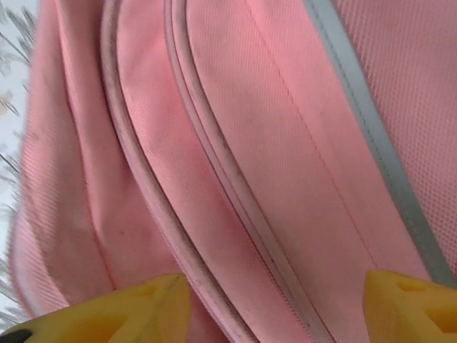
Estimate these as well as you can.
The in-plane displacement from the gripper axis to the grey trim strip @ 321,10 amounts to 0.016 m to the right and 0.065 m up.
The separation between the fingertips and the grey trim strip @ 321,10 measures 0.091 m.
